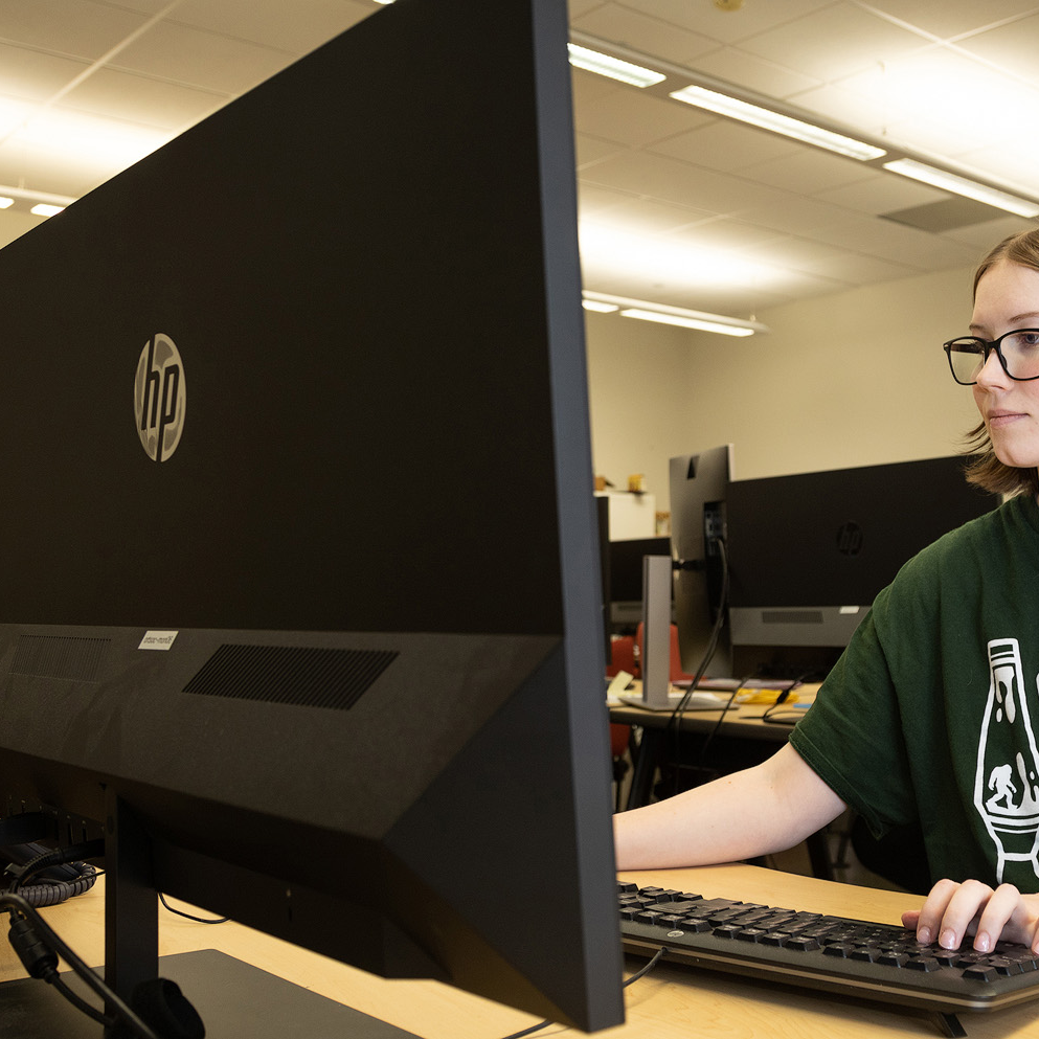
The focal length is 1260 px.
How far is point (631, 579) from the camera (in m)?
3.578
